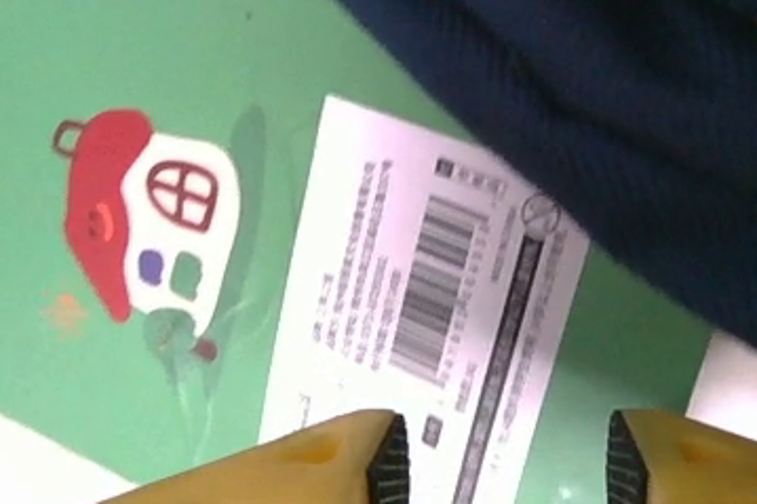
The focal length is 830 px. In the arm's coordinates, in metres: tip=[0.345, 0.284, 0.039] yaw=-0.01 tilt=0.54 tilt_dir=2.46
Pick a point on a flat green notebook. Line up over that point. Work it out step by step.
Flat green notebook: at (41, 45)
Where the gripper would land: (557, 399)
Gap right in the picture ≈ -0.085 m
Gap up in the picture ≈ 0.045 m
Picture right, in the arm's axes = (cos(yaw), sin(yaw)) = (cos(-0.01), sin(-0.01)) = (1.000, -0.010)
Picture up, in the arm's axes = (-sin(yaw), cos(yaw)) = (0.010, 1.000)
Move = gap right × picture right + gap up × picture up = -0.085 × (1.000, -0.010) + 0.045 × (0.010, 1.000) = (-0.085, 0.046) m
Target = tip + move = (0.345, 0.284) + (-0.085, 0.046) = (0.260, 0.330) m
Length of the move = √((-0.085)² + 0.046²) = 0.097 m
Lined up to begin with (within 0.02 m)? 0.097 ≥ 0.02, so no
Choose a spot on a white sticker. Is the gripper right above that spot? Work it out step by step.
White sticker: at (420, 340)
Where the gripper would land: (557, 399)
Gap right in the picture ≈ -0.019 m
Gap up in the picture ≈ 0.006 m
Picture right, in the arm's axes = (cos(yaw), sin(yaw)) = (cos(-0.01), sin(-0.01)) = (1.000, -0.010)
Picture up, in the arm's axes = (-sin(yaw), cos(yaw)) = (0.010, 1.000)
Move = gap right × picture right + gap up × picture up = -0.019 × (1.000, -0.010) + 0.006 × (0.010, 1.000) = (-0.019, 0.006) m
Target = tip + move = (0.345, 0.284) + (-0.019, 0.006) = (0.326, 0.290) m
Length of the move = √((-0.019)² + 0.006²) = 0.01992 m
Lined up (within 0.02 m)? 0.01992 < 0.02, so yes
